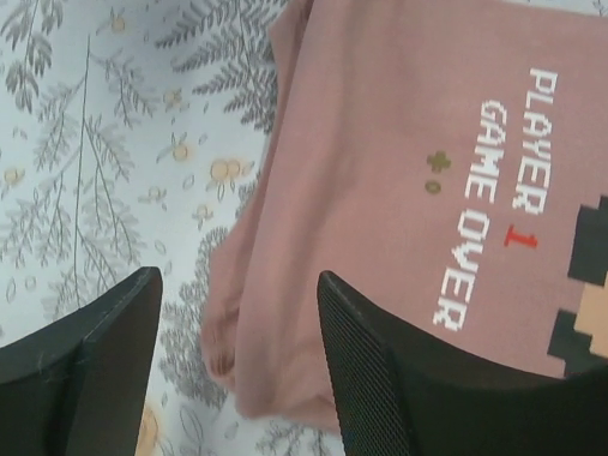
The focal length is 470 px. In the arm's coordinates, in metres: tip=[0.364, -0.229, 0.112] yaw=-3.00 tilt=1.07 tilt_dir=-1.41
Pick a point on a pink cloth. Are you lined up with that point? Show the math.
Pink cloth: pixel (447, 169)
Going straight down, the gripper lands at: (243, 290)
Gap right in the picture ≈ 0.098 m
Gap up in the picture ≈ 0.057 m
Picture right, in the arm's axes = (cos(yaw), sin(yaw)) = (cos(-3.00), sin(-3.00)) = (-0.990, -0.141)
Picture up, in the arm's axes = (-sin(yaw), cos(yaw)) = (0.141, -0.990)
Move = gap right · picture right + gap up · picture up = 0.098 · (-0.990, -0.141) + 0.057 · (0.141, -0.990) = (-0.089, -0.070) m
Target = tip + move = (0.364, -0.229) + (-0.089, -0.070) = (0.275, -0.299) m
Distance to move = √((-0.089)² + (-0.070)²) = 0.113 m
Lined up (within 0.02 m)? 0.113 ≥ 0.02, so no
